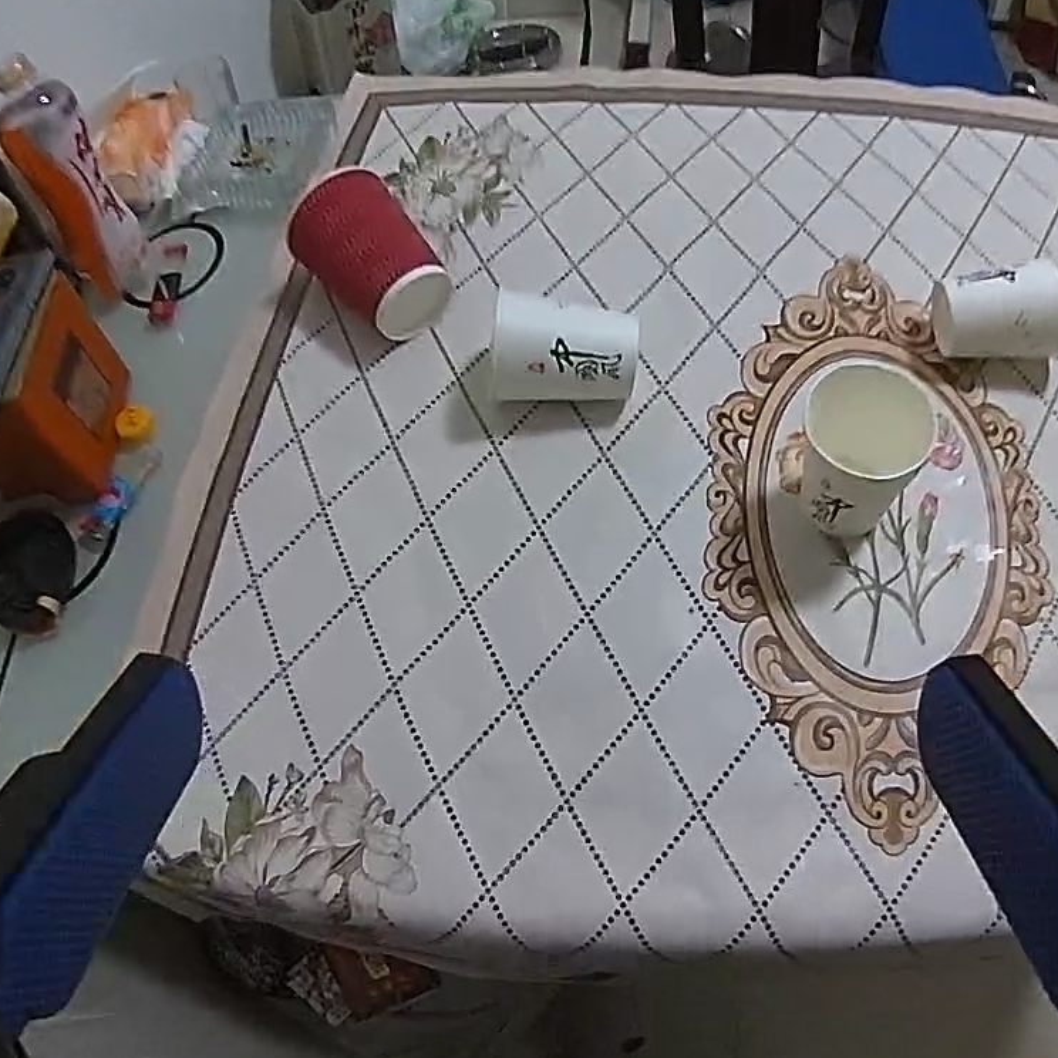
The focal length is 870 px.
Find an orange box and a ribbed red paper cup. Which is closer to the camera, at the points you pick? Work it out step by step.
Orange box: pixel (59, 400), depth ≈ 50.8 cm
Ribbed red paper cup: pixel (366, 250), depth ≈ 57.6 cm
Depths: 50.8 < 57.6
Closer to the camera: orange box
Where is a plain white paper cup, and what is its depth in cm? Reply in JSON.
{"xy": [1001, 312], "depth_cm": 51.8}
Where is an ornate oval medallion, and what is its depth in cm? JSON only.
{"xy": [889, 693], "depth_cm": 43.5}
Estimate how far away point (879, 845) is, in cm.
38.7
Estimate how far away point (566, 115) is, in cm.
75.4
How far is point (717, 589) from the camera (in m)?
0.484
